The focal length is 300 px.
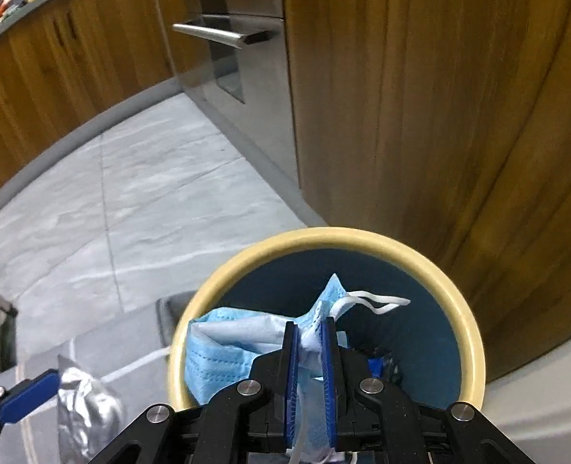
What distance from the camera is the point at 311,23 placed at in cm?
26.9

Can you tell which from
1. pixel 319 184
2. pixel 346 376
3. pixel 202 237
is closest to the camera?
pixel 346 376

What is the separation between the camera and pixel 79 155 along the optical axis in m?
1.063

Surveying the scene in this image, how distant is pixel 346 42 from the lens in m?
0.243

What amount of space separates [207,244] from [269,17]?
0.467 meters

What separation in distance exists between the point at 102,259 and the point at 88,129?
83.8 cm

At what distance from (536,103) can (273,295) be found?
29.0 centimetres

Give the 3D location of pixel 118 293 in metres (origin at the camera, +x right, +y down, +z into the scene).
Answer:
(-0.380, 0.129, 0.582)

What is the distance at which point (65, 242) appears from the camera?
28.36 inches

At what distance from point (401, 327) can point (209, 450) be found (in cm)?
28.8

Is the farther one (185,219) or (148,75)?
(148,75)

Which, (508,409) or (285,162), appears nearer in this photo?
(508,409)

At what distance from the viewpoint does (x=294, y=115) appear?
418 millimetres

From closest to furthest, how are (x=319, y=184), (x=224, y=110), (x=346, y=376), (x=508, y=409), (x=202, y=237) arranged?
(x=346, y=376), (x=508, y=409), (x=319, y=184), (x=202, y=237), (x=224, y=110)

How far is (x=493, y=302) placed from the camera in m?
0.221

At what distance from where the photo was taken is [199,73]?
80.3 centimetres

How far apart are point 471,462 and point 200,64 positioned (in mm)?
930

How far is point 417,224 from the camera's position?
0.285 metres

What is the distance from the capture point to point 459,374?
0.188m

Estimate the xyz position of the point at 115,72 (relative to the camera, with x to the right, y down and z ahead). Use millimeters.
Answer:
(-756, -710, 1005)

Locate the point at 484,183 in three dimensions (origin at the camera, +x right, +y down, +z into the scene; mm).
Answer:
(150, -40, 186)

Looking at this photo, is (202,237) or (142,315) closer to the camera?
(142,315)

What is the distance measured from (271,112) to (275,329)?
0.439m
